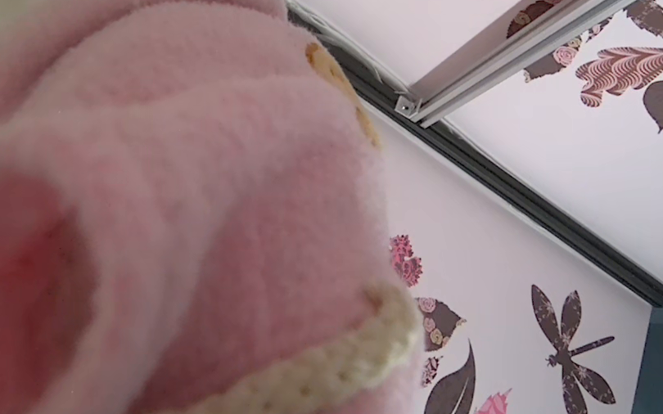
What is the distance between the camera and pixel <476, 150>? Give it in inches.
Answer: I'd estimate 38.3 in.
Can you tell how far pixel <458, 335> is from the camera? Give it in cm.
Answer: It's roughly 92.9 cm from the lens.
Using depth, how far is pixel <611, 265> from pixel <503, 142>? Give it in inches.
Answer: Approximately 11.7 in.
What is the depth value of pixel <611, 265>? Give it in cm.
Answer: It's roughly 104.1 cm from the lens.
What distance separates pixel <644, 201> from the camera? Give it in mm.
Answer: Pixel <644, 201> sits about 888 mm away.
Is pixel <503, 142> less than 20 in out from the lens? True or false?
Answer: false
